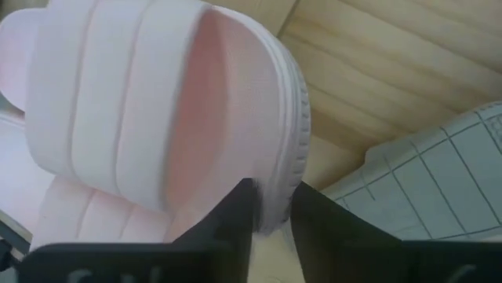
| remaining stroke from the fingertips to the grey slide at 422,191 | 10 cm |
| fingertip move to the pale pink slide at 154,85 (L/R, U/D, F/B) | 5 cm to the left, then 4 cm up, then 2 cm forward |
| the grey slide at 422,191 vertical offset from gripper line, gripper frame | 6 cm down |
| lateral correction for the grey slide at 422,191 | Right |
